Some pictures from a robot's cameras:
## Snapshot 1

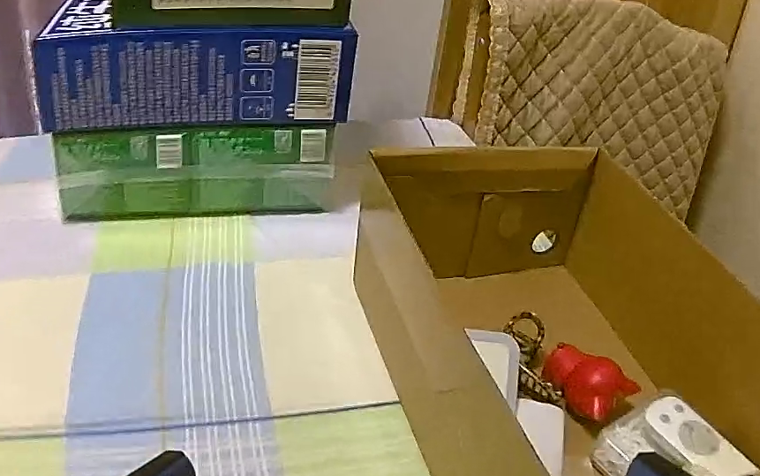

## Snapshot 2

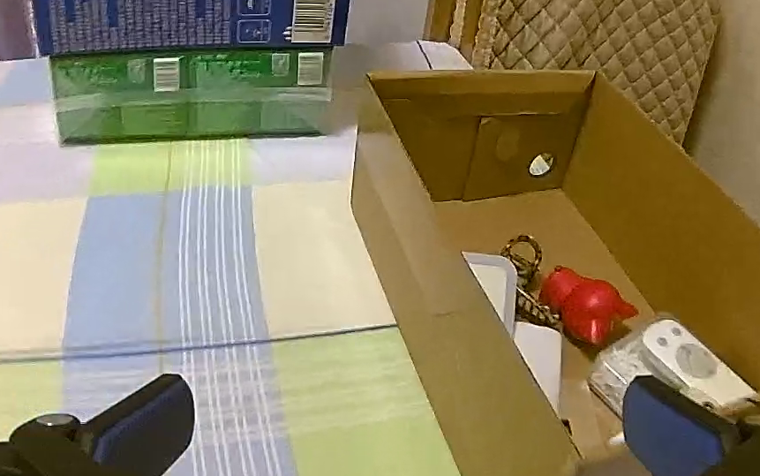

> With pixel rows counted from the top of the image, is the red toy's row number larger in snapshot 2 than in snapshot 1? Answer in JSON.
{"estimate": "no"}
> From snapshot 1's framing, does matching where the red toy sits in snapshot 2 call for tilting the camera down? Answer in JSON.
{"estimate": "yes"}
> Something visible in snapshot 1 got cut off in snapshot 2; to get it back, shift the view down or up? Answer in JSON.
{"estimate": "up"}
